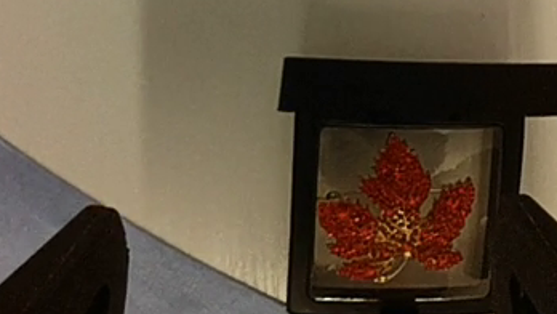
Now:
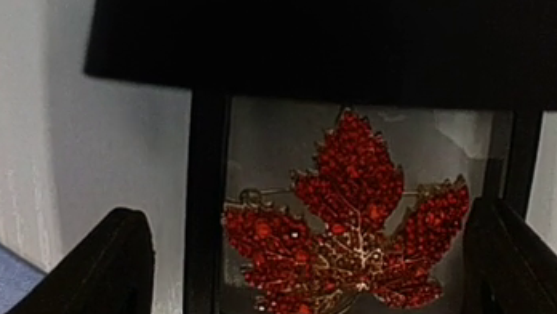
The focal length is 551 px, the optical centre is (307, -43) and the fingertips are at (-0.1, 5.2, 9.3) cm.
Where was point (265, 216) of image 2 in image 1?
[343, 206]
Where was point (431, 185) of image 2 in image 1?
[449, 184]
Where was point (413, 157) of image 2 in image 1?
[436, 163]
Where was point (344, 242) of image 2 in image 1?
[395, 222]
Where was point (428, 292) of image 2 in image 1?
[452, 258]
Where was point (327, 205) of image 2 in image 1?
[382, 197]
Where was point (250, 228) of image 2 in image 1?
[334, 214]
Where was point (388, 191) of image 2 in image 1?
[420, 186]
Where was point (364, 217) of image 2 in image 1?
[406, 204]
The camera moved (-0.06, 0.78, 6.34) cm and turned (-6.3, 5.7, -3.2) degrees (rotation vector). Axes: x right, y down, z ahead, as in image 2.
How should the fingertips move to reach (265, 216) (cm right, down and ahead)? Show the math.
Same point in image 1: (343, 206)
Lens distortion: too large to triangulate
Depth by eye ≈ 9.5 cm
Right of the camera ≈ -0.8 cm
Down from the camera ≈ 4.8 cm
From the fingertips = (right, down, depth) - fingertips = (-0.8, 4.8, 9.5) - (-0.1, 5.2, 9.3) = (-0.7, -0.4, 0.2) cm
Between the fingers? yes
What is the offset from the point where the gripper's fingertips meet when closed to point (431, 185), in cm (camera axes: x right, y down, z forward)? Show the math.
Same point in image 1: (449, 184)
Lens distortion: too large to triangulate
Depth by eye ≈ 10.0 cm
Right of the camera ≈ 2.4 cm
Down from the camera ≈ 4.4 cm
From the fingertips = (right, down, depth) - fingertips = (2.4, 4.4, 10.0) - (-0.1, 5.2, 9.3) = (2.5, -0.8, 0.7) cm
Between the fingers? maybe
